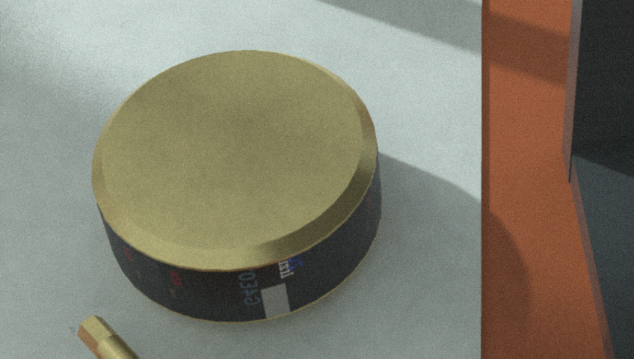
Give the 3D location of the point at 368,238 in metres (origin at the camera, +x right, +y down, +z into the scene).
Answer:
(0.015, 0.018, 0.425)

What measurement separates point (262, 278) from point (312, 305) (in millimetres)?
28

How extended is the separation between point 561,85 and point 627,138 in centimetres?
4.7

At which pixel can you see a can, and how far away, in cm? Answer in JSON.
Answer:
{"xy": [239, 185], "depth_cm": 40.9}

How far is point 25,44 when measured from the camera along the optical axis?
50.4 centimetres

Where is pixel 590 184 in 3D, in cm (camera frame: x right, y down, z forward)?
(8.2, 0.1, 42.7)

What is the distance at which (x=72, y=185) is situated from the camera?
0.460 meters

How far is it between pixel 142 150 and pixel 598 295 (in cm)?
13.9

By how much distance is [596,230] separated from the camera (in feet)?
1.366

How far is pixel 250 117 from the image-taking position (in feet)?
1.395

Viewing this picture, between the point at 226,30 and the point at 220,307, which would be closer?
the point at 220,307

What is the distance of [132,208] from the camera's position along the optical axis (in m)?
0.407

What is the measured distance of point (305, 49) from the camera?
0.490 meters

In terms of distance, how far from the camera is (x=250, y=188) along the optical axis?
408 millimetres

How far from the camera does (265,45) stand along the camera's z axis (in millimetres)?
493

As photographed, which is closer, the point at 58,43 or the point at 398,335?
the point at 398,335

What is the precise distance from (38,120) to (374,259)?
129 millimetres

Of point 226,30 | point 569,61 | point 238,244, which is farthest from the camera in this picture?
point 226,30
